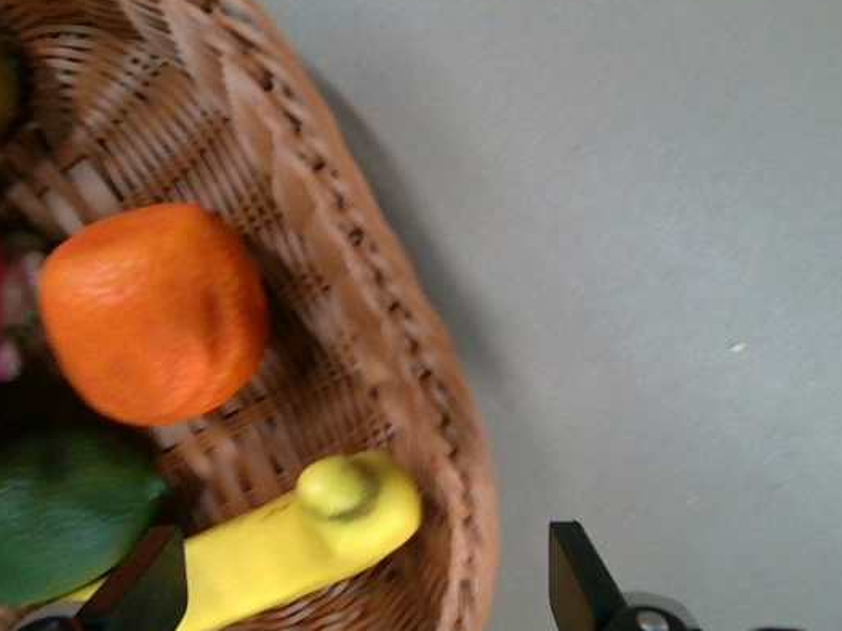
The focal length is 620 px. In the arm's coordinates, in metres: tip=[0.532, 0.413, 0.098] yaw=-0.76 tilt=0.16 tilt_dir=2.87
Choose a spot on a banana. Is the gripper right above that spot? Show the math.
Banana: pixel (295, 542)
Where the gripper would land: (385, 489)
Offset right in the picture ≈ -0.035 m
Offset up in the picture ≈ -0.027 m
Picture right, in the arm's axes = (cos(yaw), sin(yaw)) = (cos(-0.76), sin(-0.76)) = (0.725, -0.689)
Picture up, in the arm's axes = (-sin(yaw), cos(yaw)) = (0.689, 0.725)
Move = offset right × picture right + offset up × picture up = -0.035 × (0.725, -0.689) + (-0.027) × (0.689, 0.725) = (-0.044, 0.005) m
New position = tip + move = (0.532, 0.413) + (-0.044, 0.005) = (0.488, 0.418) m
Distance to move = √((-0.044)² + 0.005²) = 0.044 m
Lined up (within 0.02 m)? 0.044 ≥ 0.02, so no
